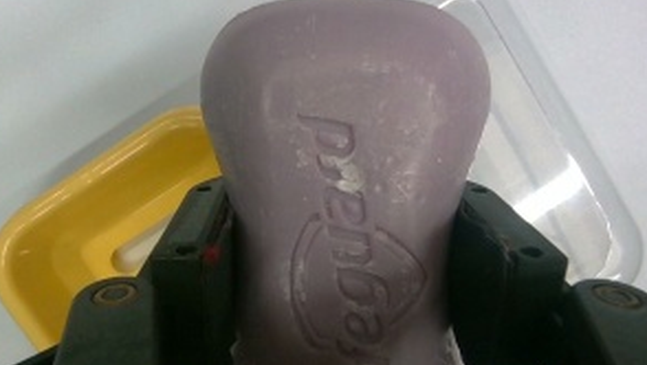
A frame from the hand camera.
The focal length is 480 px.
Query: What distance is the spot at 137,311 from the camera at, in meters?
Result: About 0.065 meters
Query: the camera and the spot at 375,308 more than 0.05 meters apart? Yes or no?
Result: Yes
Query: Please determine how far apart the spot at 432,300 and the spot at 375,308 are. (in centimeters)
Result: About 1.2 centimeters
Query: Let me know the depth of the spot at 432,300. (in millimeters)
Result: About 84 millimeters
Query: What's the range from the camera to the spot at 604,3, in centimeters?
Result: About 18.5 centimeters
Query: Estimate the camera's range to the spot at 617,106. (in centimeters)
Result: About 18.9 centimeters
